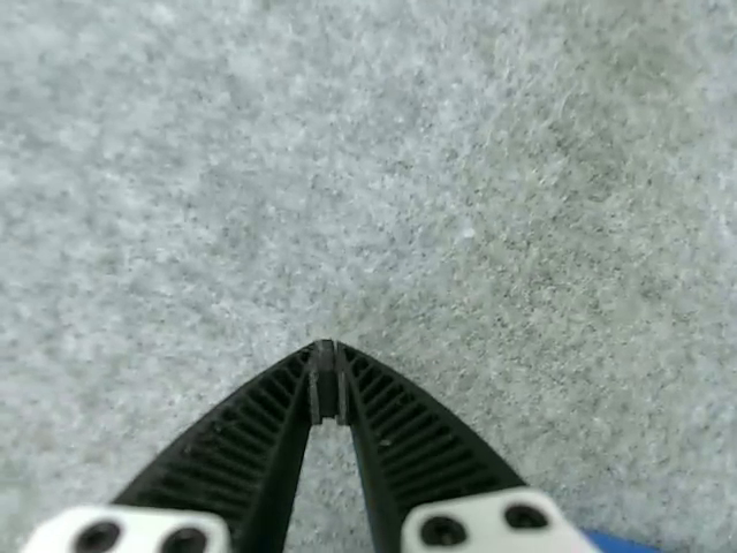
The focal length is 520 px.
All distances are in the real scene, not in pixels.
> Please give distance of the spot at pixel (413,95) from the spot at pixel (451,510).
9.3 cm.
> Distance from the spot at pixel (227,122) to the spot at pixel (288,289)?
4.2 cm.
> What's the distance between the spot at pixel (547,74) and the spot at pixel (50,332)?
13.5 cm.
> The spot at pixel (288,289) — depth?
13.0 cm.
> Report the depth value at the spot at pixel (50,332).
12.2 cm.
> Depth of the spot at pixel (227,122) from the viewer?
12.1 cm.
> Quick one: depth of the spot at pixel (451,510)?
7.4 cm.
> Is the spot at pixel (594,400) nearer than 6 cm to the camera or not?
No.
